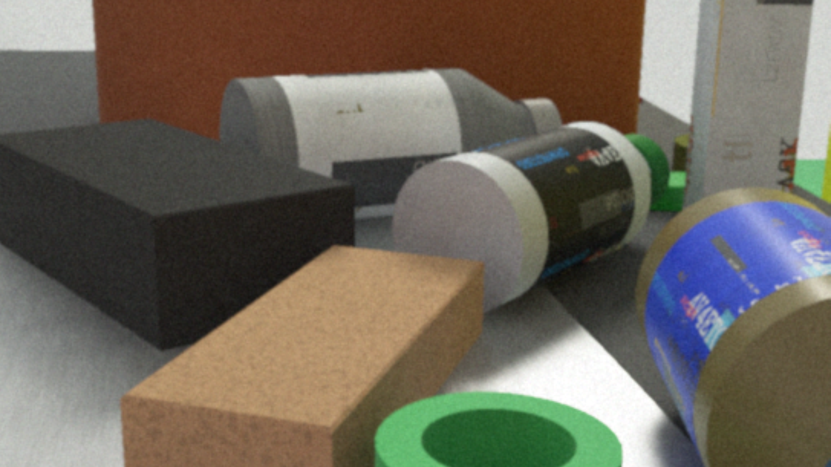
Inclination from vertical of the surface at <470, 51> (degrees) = 0
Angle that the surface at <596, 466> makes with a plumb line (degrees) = 90
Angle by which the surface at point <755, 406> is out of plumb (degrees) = 17
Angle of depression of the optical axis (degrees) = 16
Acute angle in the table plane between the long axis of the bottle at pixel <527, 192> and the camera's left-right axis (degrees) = 53
